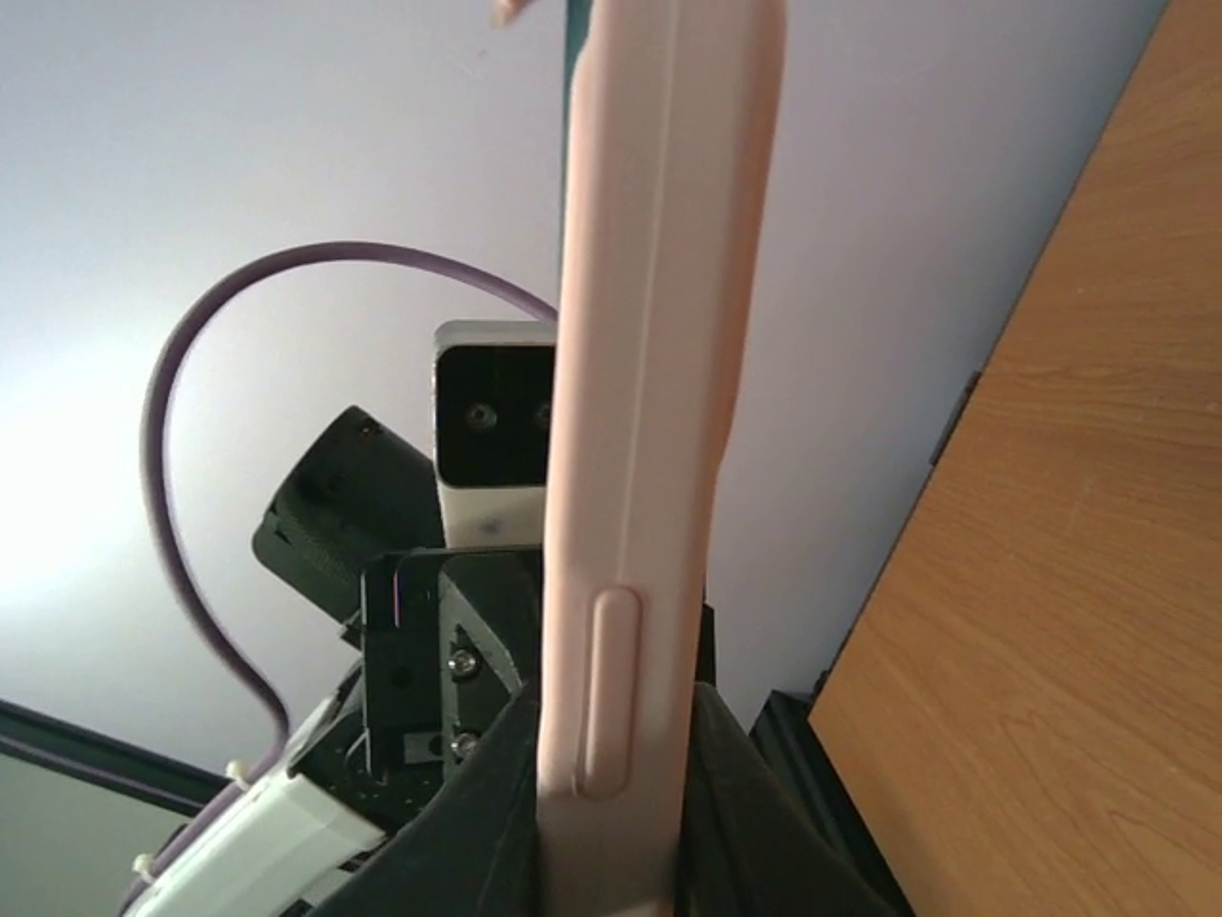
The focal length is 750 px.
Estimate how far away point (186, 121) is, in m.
0.584
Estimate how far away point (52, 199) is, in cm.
59.2
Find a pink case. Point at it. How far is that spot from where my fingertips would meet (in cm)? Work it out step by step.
Where the fingertips would meet: pixel (621, 709), depth: about 9.6 cm
Pink case: pixel (676, 81), depth: about 4.4 cm
Ahead = object depth - fingertip depth = 4.4 - 9.6 = -5.2 cm
Right of the fingertips: about 0.2 cm
Down from the fingertips: about -5.5 cm
Distance = sqrt(ahead^2 + right^2 + down^2) = sqrt((-5.2)^2 + 0.2^2 + (-5.5)^2) = 7.6 cm
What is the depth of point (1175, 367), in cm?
38.3
